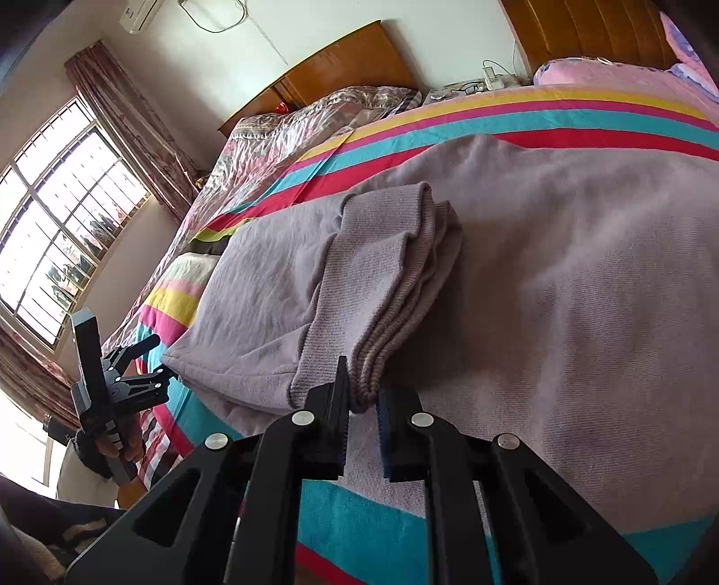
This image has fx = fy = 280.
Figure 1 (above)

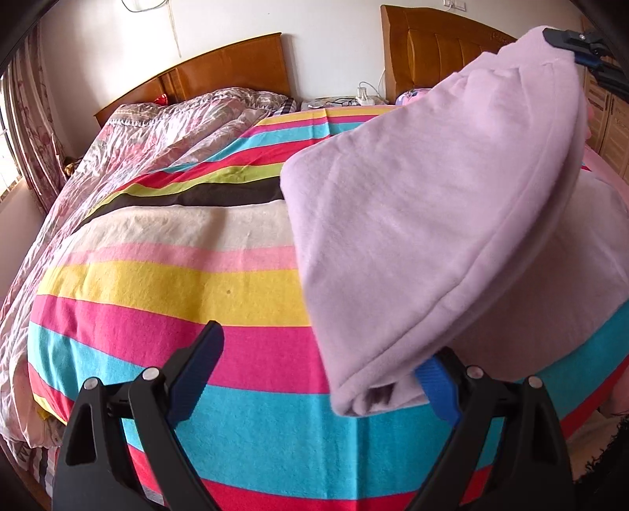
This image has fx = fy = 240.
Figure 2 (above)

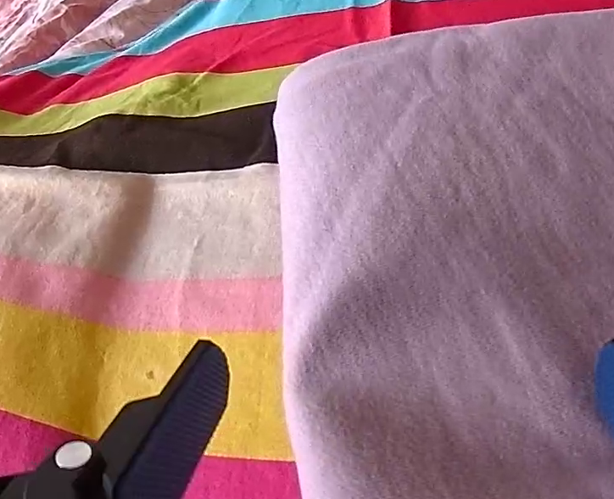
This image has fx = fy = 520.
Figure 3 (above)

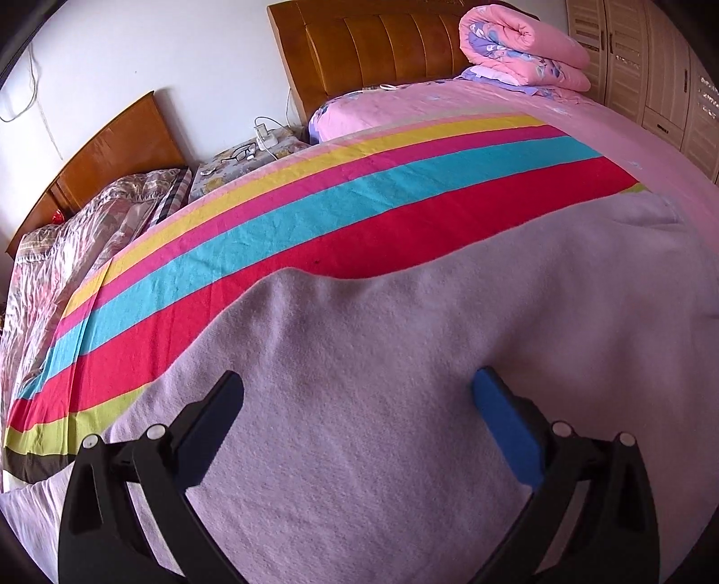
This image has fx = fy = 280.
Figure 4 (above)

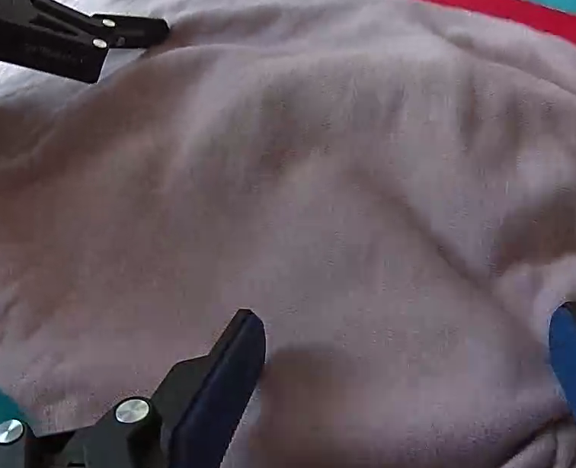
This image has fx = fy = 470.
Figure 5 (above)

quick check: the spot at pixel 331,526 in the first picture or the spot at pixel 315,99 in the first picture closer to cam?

spot at pixel 331,526 in the first picture

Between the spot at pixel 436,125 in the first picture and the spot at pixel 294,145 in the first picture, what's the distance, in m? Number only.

1.152

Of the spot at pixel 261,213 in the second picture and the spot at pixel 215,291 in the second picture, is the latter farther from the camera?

No

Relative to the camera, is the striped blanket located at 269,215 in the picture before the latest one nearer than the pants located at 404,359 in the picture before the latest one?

No

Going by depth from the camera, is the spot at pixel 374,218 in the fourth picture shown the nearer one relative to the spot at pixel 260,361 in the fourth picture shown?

No

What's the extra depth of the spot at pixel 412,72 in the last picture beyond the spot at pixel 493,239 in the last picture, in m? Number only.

0.032

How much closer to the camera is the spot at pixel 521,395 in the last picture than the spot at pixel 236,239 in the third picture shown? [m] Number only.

0.105

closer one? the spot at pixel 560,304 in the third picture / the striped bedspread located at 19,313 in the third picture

spot at pixel 560,304 in the third picture

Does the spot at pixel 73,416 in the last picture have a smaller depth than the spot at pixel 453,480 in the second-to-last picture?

No

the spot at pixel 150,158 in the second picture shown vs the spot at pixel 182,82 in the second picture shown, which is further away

spot at pixel 182,82 in the second picture shown

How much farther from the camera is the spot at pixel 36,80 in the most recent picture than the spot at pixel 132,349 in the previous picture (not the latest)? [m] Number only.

0.083

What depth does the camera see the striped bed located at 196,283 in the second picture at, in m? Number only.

0.175

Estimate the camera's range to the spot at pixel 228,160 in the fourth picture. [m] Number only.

0.962

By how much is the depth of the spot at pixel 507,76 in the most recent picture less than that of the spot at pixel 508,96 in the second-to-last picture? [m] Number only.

0.584

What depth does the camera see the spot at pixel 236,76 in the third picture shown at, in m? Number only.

0.295

